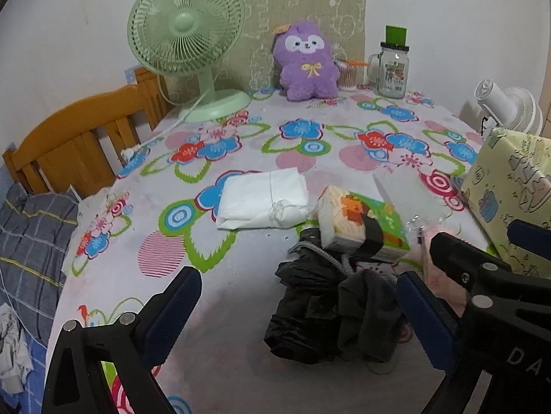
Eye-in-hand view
In the frame, the green-orange tissue pack relative to the green desk fan is on the right.
The green-orange tissue pack, when compared with the white folded cloth at (263, 197) in the photo, sits on the right.
The depth of the green-orange tissue pack relative to the green desk fan, from the camera's perspective: closer.
Vertical direction of the green-orange tissue pack from the green desk fan in the frame: down
